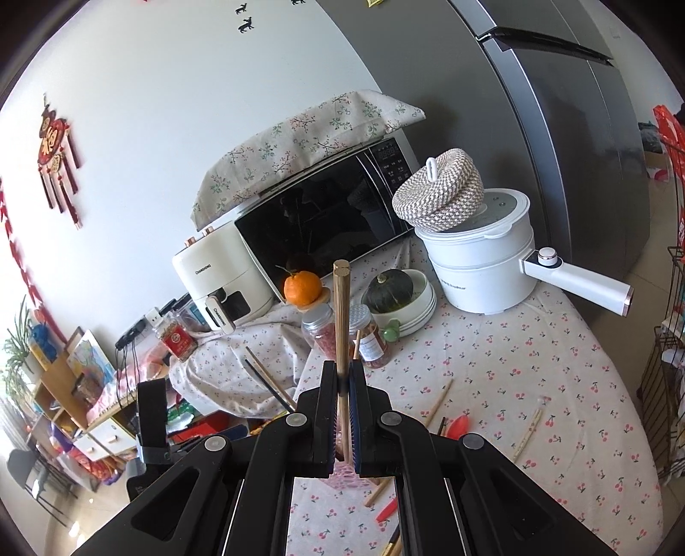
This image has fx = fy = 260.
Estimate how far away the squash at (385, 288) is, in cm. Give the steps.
Physical size ~ 8.1 cm
Edges: (378, 274), (396, 309)
Size in pixels = sqrt((396 - 378)**2 + (309 - 274)**2) = 39 px
Depth = focal length * physical size / size in pixels = 260 * 8.1 / 39 = 54.0 cm
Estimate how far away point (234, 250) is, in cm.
68.6
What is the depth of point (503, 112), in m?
0.36
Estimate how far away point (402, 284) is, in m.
0.52
